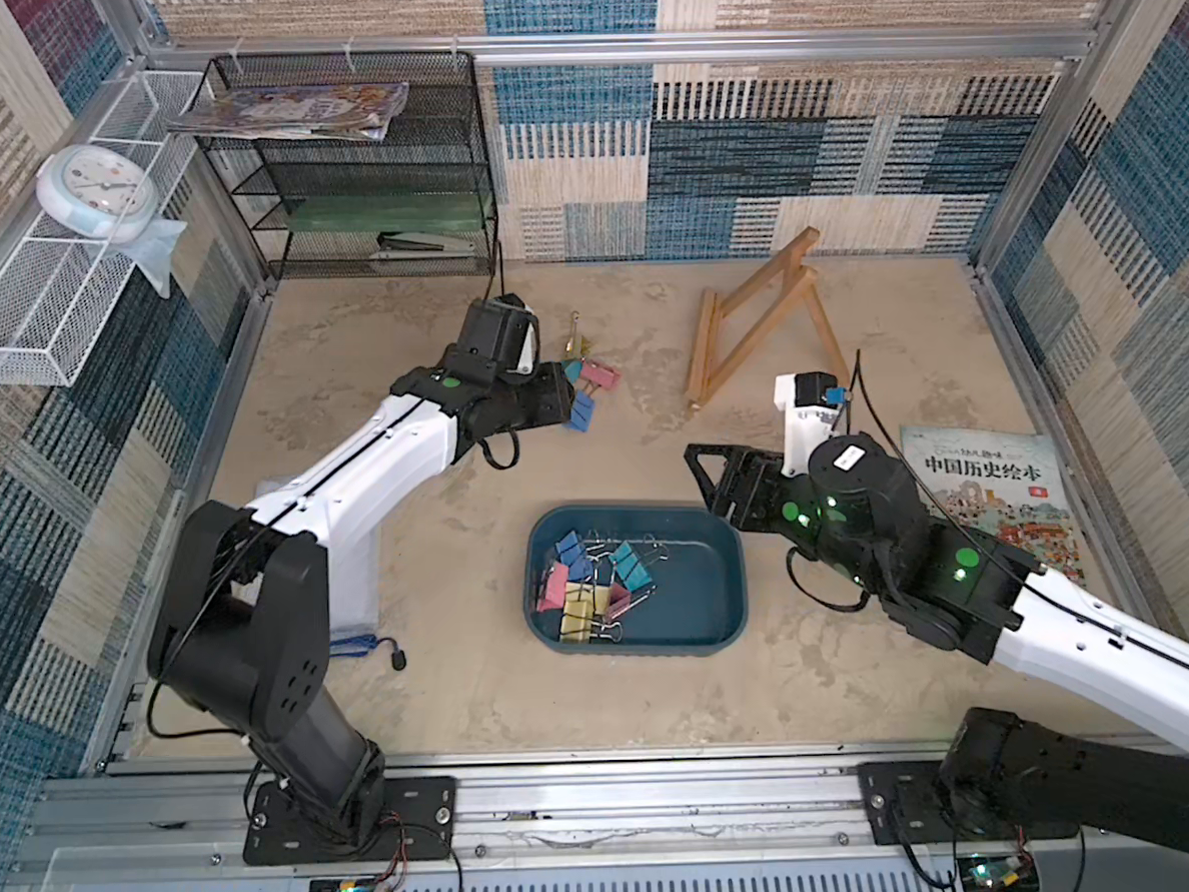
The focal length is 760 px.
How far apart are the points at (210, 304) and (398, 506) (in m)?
0.715
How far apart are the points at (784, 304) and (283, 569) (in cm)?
64.1
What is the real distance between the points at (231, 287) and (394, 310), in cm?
26.6
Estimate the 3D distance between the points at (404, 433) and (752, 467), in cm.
28.7
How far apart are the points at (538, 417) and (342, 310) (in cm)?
51.8
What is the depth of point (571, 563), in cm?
89.8
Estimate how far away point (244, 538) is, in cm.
48.2
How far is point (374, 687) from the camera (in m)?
0.836
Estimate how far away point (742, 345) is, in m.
0.973
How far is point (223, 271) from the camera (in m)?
1.166
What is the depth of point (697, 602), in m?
0.876
